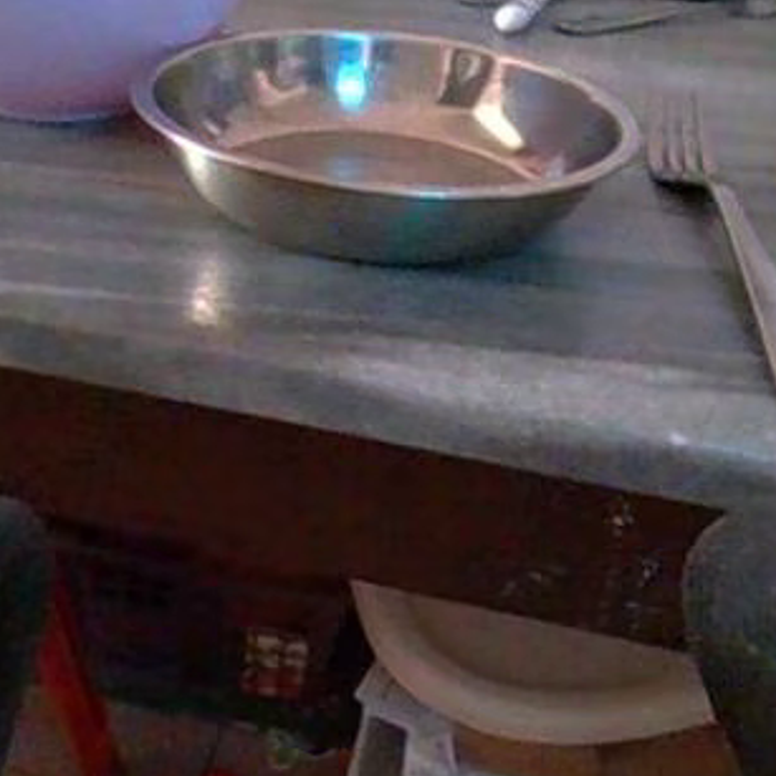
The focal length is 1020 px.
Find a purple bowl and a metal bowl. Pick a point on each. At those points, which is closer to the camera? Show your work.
Purple bowl: pixel (36, 6), depth: about 29.0 cm
Metal bowl: pixel (403, 150), depth: about 32.2 cm
Comparison: 29.0 < 32.2
Closer to the camera: purple bowl
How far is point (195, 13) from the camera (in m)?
0.312
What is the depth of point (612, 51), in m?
0.470
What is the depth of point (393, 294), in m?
0.259
